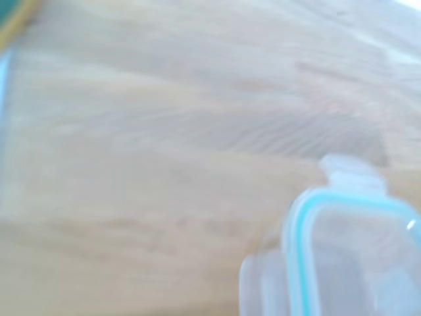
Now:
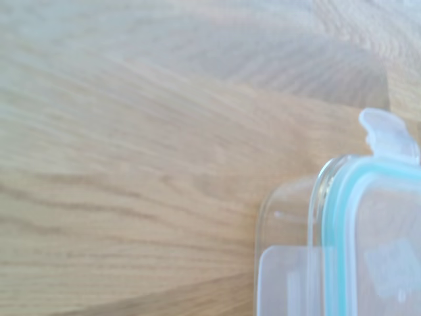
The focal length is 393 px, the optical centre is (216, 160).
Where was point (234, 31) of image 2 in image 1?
[231, 115]
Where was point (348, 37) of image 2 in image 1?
[336, 109]
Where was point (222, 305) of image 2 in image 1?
out of view
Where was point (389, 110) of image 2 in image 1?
[386, 163]
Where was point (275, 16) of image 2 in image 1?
[265, 101]
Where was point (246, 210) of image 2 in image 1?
[249, 245]
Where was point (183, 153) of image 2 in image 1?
[193, 202]
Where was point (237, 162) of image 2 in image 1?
[239, 209]
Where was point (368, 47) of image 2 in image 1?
[359, 115]
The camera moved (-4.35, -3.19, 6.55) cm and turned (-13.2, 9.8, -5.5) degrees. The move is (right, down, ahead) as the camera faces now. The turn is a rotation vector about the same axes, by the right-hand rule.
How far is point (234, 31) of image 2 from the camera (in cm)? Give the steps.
Same point in image 1: (231, 115)
Lens distortion: small
Corrected for the turn = (231, 115) rotated by (13.2, -9.8, 5.5) degrees = (171, 17)
Parallax in x = 171 - 234 = -63 px
Pixels from centre = 171 - 216 = -45 px
Depth = (focal length * move right - pixels from centre * move ahead) / parallax = (393 * (-4.35) - (-45) * 6.55) / (-63) = (-1709.55 - (-294.75)) / (-63) = -1414.8 / (-63) = 22.5 cm
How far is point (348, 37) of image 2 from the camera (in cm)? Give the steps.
Same point in image 1: (336, 109)
Lens distortion: small
Corrected for the turn = (336, 109) rotated by (13.2, -9.8, 5.5) degrees = (279, 25)
Parallax in x = 279 - 348 = -69 px
Pixels from centre = 279 - 216 = 63 px
Depth = (focal length * move right - pixels from centre * move ahead) / parallax = (393 * (-4.35) - 63 * 6.55) / (-69) = (-1709.55 - 412.65) / (-69) = -2122.2 / (-69) = 30.8 cm
